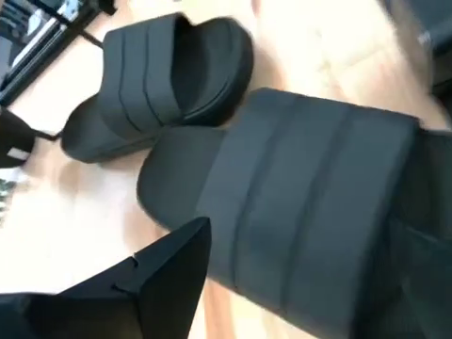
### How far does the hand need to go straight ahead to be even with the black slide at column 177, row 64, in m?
0.180m

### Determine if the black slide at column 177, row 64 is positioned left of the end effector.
yes

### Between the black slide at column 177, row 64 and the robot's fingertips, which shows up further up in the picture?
the black slide at column 177, row 64

